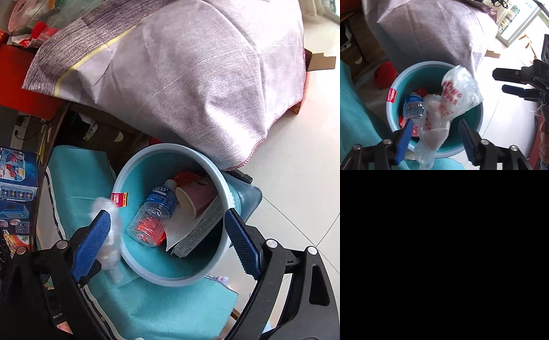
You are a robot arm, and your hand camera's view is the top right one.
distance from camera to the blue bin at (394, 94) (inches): 8.6
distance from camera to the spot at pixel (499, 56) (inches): 22.2
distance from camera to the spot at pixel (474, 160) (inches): 2.3
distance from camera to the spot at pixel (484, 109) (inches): 30.0
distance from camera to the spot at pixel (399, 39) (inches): 11.1
